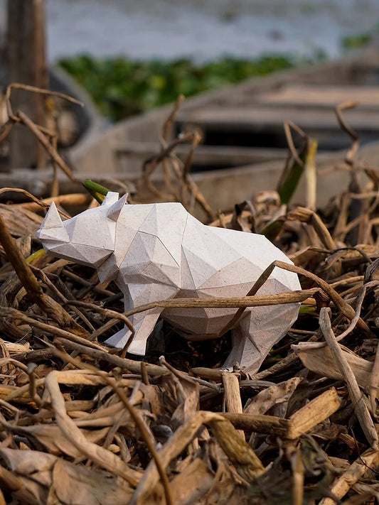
Actual length of the rhino sculpture seen at (178,270), please. Answer: approximately 9.1 inches
